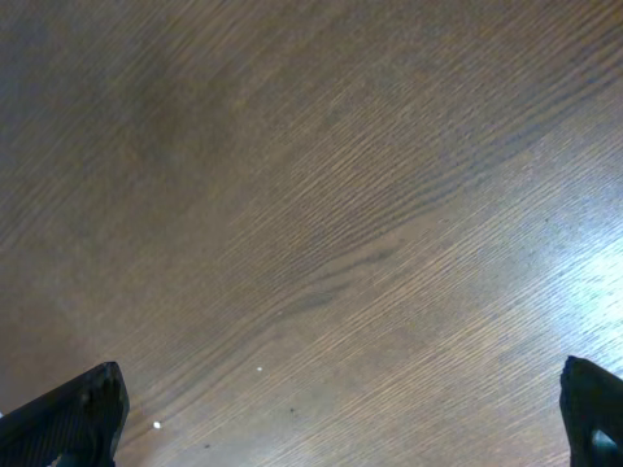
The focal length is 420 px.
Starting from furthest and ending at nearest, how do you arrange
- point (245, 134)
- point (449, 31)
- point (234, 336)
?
point (234, 336)
point (245, 134)
point (449, 31)

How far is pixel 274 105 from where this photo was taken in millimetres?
265

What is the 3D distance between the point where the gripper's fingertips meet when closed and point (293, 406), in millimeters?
229

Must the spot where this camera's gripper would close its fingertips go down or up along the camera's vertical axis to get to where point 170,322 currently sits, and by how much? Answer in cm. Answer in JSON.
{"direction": "down", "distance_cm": 3.0}

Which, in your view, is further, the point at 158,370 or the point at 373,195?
the point at 158,370

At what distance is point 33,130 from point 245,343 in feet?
0.686

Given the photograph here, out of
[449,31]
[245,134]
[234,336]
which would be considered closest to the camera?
[449,31]

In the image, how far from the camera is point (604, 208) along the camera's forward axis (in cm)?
24.2

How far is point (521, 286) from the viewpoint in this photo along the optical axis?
0.260 m

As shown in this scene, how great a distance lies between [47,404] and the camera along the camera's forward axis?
7.2cm

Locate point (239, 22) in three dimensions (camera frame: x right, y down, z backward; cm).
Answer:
(-4.4, -12.9, -25.8)

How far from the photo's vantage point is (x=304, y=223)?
0.276m

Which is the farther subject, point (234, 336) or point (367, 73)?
point (234, 336)

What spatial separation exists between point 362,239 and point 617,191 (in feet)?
0.503

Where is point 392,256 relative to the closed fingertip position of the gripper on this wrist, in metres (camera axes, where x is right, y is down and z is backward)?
(0.049, -0.020, -0.175)

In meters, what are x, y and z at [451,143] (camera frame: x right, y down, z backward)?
(0.084, -0.054, -0.250)

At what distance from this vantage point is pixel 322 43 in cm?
25.2

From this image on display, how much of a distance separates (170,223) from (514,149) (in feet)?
0.744

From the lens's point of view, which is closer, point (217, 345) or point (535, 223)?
point (535, 223)

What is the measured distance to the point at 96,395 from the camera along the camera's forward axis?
0.079m

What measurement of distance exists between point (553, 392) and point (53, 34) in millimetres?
337

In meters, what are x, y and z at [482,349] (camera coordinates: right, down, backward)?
(0.113, 0.076, -0.272)

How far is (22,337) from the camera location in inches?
13.15

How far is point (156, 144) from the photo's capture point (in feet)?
0.930

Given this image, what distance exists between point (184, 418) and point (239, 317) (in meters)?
0.097

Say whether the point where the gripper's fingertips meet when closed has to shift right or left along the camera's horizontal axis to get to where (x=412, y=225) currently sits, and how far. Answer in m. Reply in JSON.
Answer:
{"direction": "right", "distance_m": 0.060}

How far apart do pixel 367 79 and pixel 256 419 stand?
0.249m
